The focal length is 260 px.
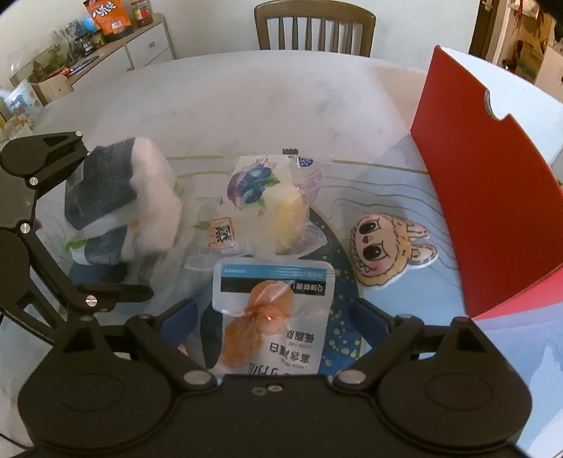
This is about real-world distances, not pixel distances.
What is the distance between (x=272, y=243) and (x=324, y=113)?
7.68 inches

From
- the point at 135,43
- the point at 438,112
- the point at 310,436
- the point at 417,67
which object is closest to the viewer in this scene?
the point at 310,436

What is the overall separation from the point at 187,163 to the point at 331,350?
209mm

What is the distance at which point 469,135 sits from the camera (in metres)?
0.142

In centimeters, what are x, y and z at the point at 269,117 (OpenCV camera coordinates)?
(-0.8, -13.6, 26.8)

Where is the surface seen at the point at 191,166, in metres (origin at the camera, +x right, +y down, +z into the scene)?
(-0.083, -0.072, 0.237)

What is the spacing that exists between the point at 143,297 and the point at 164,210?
2.52 inches

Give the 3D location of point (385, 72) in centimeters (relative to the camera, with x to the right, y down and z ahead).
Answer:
(17.4, -26.9, 32.8)

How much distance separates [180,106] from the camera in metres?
0.302

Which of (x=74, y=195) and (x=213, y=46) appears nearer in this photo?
(x=74, y=195)

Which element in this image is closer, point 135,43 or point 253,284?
point 253,284

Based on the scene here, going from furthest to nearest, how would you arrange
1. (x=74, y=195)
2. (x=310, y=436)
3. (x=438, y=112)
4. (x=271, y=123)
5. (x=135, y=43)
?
(x=135, y=43) > (x=271, y=123) > (x=438, y=112) > (x=74, y=195) > (x=310, y=436)

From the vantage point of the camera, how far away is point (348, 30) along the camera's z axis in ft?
2.341

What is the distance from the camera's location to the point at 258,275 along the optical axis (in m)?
0.154

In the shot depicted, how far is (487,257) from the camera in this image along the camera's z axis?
12.9 centimetres

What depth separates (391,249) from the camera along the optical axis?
148mm

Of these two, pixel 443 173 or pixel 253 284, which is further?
pixel 443 173

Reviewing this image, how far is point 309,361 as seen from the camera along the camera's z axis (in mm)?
138

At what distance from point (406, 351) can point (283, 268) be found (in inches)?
3.74

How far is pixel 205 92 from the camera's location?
0.314 m

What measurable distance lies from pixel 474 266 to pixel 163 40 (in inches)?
49.74

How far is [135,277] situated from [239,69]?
343mm

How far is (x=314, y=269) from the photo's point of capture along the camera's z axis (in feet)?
0.516
